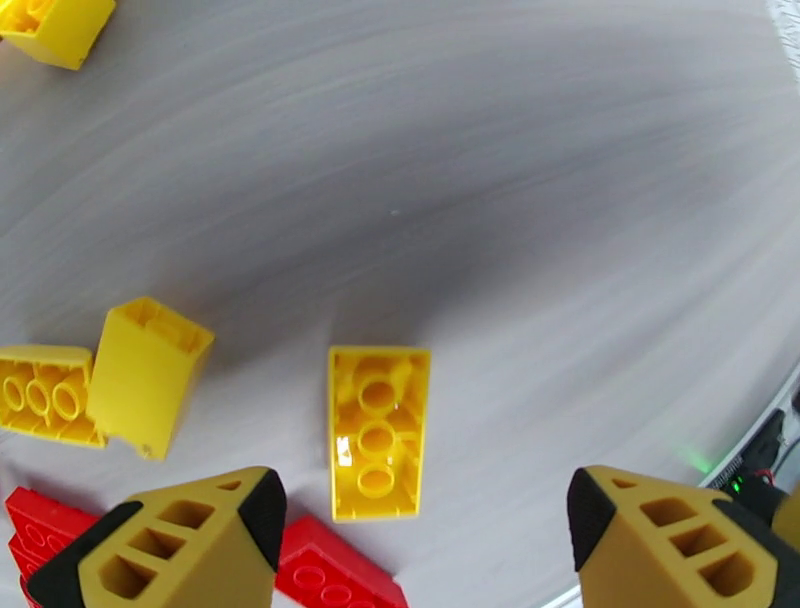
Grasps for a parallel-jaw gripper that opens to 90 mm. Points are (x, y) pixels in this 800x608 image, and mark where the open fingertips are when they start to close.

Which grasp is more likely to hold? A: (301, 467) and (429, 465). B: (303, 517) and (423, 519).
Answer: A

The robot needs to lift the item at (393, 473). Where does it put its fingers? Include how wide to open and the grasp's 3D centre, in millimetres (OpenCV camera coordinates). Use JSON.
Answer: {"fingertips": [[293, 420], [440, 415]], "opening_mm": 53, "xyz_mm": [-16, 43, 143]}

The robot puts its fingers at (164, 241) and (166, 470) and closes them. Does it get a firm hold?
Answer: Yes

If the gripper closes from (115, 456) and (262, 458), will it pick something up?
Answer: No

